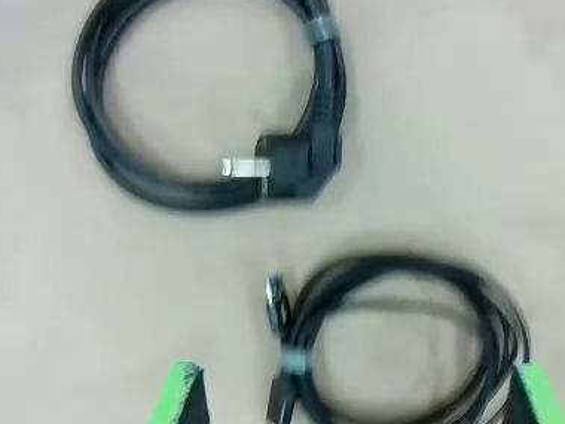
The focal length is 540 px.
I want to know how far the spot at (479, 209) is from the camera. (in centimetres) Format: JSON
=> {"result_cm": 28.9}
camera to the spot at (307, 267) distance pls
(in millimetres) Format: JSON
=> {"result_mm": 299}
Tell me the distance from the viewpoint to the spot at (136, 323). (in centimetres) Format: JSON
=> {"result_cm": 30.9}
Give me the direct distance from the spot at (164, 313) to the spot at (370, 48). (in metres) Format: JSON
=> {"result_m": 0.190}
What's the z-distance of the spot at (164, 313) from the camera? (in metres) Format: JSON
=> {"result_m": 0.307}
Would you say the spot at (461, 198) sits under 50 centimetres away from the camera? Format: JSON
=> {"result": true}
